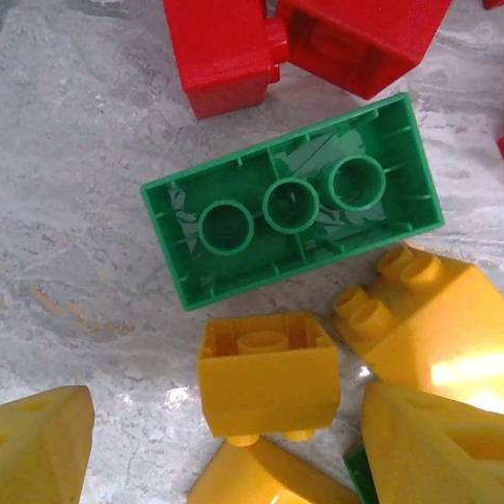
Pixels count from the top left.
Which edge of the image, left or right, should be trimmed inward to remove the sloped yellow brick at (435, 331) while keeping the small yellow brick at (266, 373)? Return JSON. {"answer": "right"}
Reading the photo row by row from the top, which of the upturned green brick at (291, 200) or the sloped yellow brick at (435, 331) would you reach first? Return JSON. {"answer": "the upturned green brick"}
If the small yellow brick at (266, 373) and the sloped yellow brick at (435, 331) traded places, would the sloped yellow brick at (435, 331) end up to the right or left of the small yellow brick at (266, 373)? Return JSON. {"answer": "left"}
